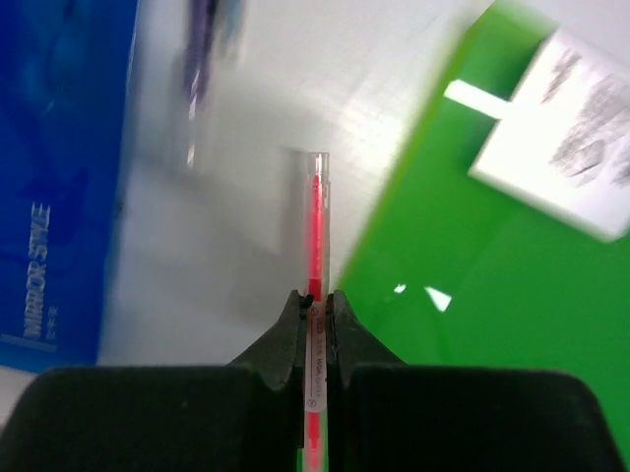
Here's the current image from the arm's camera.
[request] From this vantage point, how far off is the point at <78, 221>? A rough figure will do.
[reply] 0.15 m
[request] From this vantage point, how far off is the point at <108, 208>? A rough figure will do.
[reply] 0.15 m
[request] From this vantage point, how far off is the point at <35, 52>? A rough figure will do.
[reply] 0.14 m
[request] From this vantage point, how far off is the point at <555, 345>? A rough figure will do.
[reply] 0.18 m
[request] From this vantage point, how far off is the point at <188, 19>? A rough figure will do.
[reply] 0.14 m
